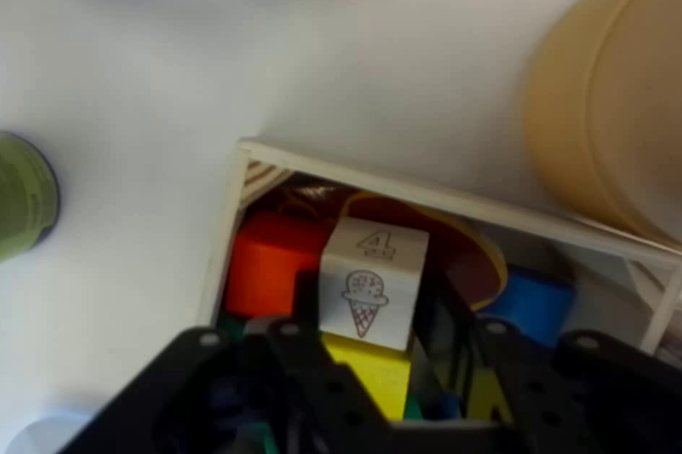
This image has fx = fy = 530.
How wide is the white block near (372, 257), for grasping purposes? From the image, the width of the white block near (372, 257) is estimated at 2.9 centimetres.
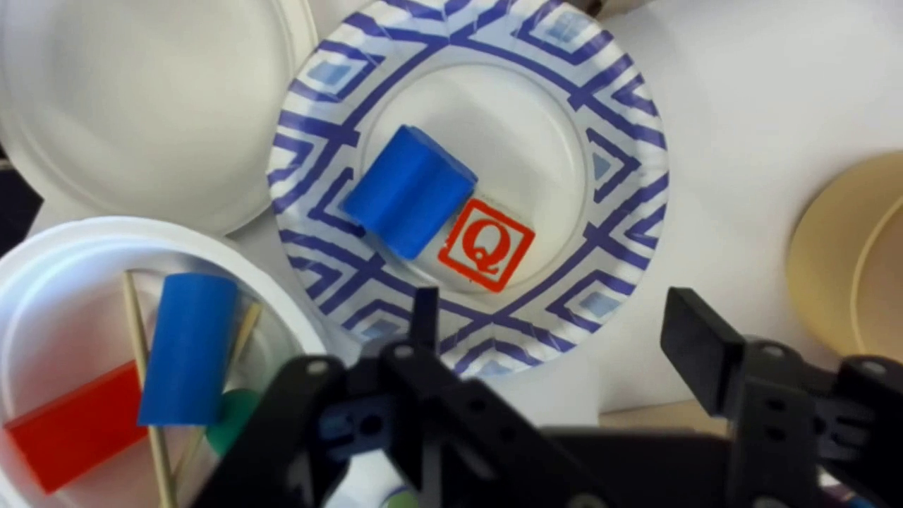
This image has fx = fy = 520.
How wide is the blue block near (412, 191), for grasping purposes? From the image, the width of the blue block near (412, 191) is estimated at 3.3 centimetres.
